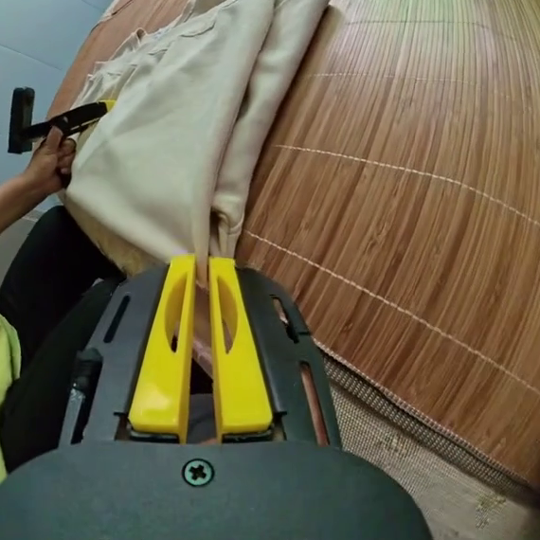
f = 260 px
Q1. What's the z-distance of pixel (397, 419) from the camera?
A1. 119 millimeters

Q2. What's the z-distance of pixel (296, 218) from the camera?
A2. 175 millimeters

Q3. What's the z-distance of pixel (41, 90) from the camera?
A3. 1038 millimeters

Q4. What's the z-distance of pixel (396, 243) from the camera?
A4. 139 millimeters

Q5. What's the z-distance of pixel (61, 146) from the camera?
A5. 338 millimeters

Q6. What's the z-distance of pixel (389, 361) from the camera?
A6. 127 millimeters

